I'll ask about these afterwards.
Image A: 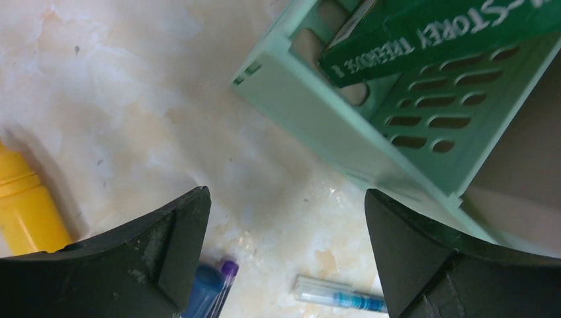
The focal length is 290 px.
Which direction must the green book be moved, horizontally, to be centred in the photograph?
Left
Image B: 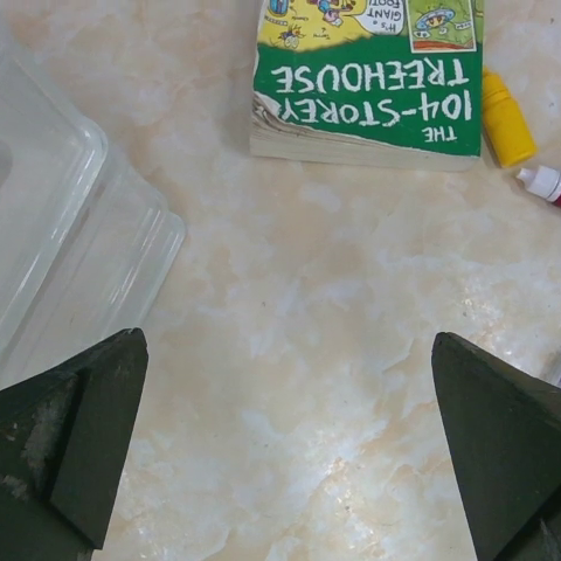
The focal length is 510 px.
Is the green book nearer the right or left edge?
Right
